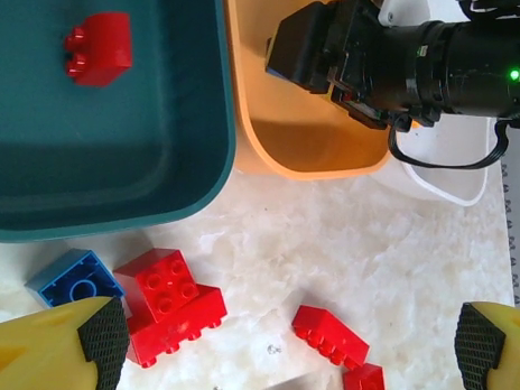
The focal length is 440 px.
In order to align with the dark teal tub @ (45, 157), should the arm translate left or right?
left
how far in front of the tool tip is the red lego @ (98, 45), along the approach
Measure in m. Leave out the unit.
0.181
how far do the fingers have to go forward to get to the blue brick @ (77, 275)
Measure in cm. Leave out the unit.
11.2
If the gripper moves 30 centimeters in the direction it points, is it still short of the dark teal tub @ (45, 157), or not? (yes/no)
no
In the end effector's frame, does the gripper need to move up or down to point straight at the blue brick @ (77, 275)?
down
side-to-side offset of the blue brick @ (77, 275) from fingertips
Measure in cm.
11.3 left
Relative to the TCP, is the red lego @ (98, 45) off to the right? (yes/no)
no
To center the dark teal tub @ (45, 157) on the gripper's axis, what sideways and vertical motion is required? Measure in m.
0.146 left / 0.040 down
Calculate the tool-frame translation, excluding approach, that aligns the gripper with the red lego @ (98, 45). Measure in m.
0.110 left / 0.022 up
